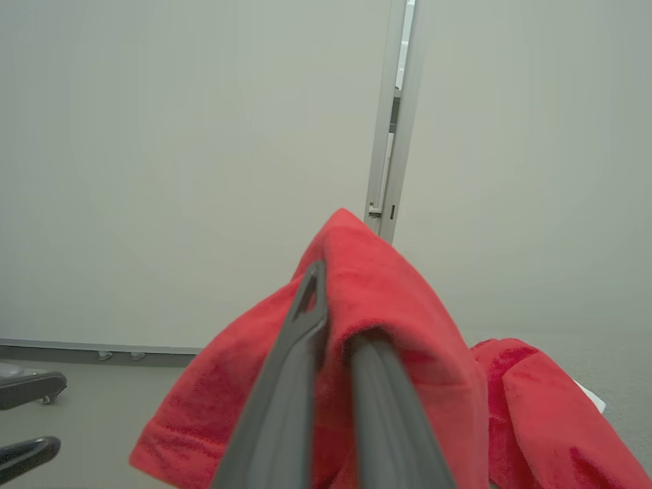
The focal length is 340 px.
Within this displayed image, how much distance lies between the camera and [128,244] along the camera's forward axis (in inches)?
30.24

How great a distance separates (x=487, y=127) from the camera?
754mm

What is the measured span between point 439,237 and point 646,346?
42.5 centimetres

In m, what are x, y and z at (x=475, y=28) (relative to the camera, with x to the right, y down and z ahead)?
(0.315, -0.454, 0.691)

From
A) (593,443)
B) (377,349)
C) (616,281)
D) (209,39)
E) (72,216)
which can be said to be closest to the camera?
(377,349)

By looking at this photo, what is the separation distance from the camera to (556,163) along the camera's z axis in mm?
788

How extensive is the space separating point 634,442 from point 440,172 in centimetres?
58.5

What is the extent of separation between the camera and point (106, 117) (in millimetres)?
681

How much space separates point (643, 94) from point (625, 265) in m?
0.437

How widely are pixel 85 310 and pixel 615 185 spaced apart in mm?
1355

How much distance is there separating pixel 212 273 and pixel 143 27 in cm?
53.5

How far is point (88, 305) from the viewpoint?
0.807 meters

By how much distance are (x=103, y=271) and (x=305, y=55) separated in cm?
67.7

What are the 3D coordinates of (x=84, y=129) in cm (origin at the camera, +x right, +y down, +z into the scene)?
(-51.1, -24.4, 68.5)

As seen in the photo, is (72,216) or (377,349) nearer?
(377,349)

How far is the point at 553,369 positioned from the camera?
0.312 meters

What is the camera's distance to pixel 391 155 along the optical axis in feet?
2.518

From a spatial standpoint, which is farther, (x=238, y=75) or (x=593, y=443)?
(x=238, y=75)

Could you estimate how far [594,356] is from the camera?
47.9 centimetres

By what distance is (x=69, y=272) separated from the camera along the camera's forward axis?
2.551 feet

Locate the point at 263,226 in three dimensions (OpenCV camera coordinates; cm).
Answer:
(-14.6, -4.2, 78.4)

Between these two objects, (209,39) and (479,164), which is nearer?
(209,39)

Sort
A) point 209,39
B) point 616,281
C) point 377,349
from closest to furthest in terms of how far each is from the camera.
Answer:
1. point 377,349
2. point 209,39
3. point 616,281
